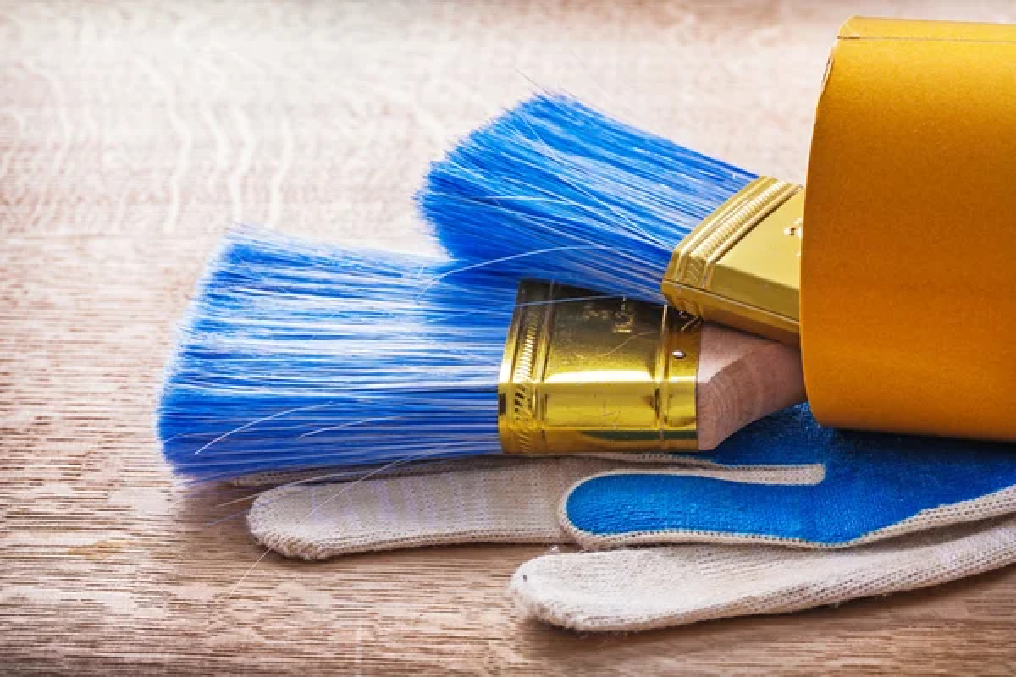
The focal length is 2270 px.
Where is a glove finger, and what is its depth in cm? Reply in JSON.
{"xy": [420, 510], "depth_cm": 44.9}
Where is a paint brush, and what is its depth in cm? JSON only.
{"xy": [442, 368], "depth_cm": 45.4}
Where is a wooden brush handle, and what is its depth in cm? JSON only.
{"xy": [742, 381], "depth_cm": 44.9}
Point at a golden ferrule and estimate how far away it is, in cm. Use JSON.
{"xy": [596, 374], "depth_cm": 44.6}
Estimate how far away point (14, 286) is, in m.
0.534
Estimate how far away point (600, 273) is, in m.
0.465
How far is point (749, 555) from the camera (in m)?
0.433
